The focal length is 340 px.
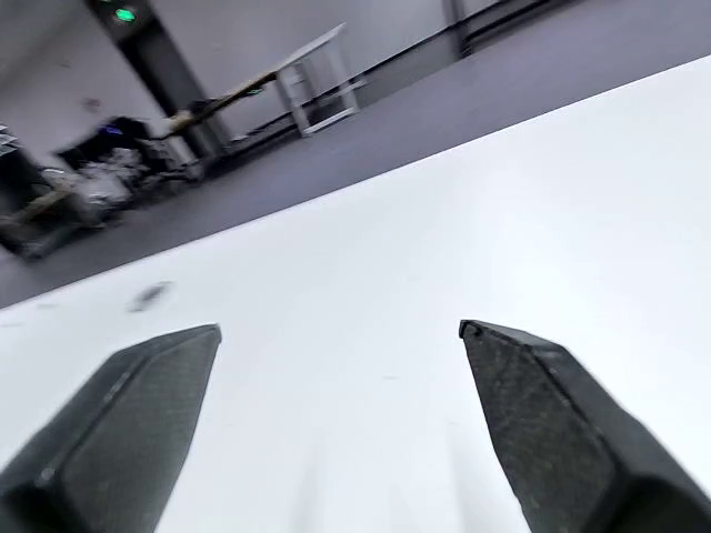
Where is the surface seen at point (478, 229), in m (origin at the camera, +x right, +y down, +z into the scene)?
(0.100, -0.049, 0.269)

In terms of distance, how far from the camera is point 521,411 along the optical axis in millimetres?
71

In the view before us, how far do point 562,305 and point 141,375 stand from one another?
0.200 meters

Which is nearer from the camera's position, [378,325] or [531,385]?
[531,385]

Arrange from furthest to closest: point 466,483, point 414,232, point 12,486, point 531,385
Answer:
point 414,232 > point 466,483 > point 531,385 > point 12,486

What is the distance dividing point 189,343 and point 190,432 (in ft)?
0.072

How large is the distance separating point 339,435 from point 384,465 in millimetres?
33

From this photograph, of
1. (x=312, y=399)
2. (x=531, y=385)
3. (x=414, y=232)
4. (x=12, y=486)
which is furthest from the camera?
(x=414, y=232)

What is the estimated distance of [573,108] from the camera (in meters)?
0.332

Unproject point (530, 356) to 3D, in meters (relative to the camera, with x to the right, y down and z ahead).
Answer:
(0.036, 0.013, 0.068)

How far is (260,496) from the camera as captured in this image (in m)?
0.184

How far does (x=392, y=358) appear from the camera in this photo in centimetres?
21.5

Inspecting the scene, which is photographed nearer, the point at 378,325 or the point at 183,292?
the point at 378,325

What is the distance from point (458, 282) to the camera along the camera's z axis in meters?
0.237

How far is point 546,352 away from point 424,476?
11.7 cm

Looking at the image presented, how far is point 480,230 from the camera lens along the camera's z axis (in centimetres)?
26.6

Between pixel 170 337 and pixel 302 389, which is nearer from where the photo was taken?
pixel 170 337

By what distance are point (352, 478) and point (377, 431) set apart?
0.026 metres

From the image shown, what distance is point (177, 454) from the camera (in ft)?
0.251

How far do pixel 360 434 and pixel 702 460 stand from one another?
5.57 inches

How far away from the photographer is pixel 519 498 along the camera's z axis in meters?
0.073

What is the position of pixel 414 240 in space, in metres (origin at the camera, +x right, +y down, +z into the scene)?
(0.055, -0.044, 0.295)

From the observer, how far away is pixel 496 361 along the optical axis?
0.082 m
